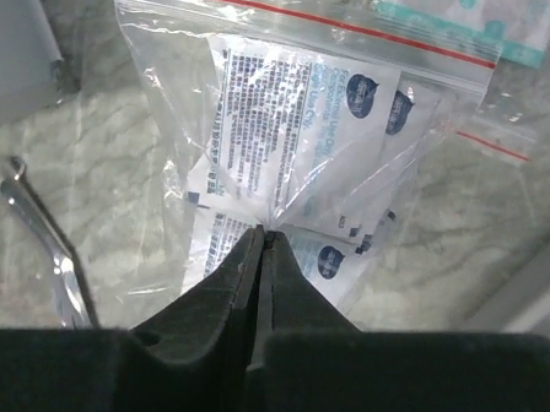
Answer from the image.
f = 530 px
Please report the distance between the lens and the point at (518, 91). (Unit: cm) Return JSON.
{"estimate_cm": 20.4}
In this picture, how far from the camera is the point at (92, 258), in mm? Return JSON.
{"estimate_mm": 256}
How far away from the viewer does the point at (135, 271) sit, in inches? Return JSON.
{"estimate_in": 10.1}
